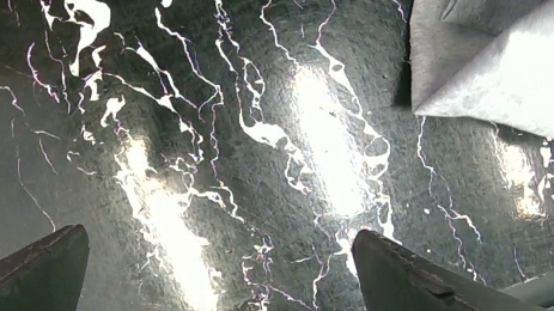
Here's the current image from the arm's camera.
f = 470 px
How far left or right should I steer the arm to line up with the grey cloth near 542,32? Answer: right 6 inches
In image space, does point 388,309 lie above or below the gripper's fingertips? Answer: below
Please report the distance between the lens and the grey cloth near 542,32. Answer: 9 inches
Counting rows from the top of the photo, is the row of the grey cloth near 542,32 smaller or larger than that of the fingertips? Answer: smaller
